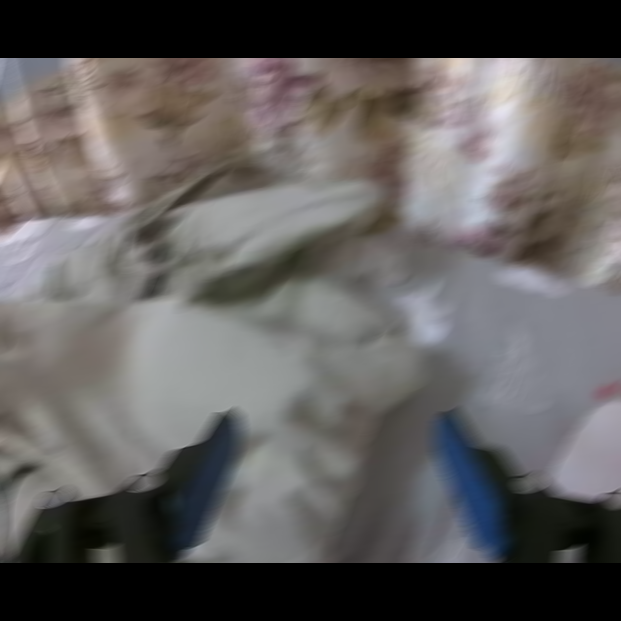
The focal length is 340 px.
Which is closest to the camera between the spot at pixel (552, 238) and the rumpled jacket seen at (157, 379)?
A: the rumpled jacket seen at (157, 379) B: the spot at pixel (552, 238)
A
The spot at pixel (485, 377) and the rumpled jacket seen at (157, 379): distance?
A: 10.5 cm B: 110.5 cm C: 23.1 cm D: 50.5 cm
C
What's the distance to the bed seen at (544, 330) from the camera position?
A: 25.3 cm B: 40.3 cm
A
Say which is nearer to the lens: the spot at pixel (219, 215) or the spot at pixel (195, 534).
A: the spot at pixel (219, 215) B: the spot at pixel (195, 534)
B
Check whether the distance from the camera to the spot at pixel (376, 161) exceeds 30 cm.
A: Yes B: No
A
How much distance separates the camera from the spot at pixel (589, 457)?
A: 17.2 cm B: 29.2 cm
A
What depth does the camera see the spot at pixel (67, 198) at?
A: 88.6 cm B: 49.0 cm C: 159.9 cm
B
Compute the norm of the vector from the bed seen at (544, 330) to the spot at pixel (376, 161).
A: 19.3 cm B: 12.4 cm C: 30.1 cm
C
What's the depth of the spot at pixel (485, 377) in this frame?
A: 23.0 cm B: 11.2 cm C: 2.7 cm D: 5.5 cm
A
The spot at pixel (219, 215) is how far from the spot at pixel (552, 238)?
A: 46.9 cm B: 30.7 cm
A
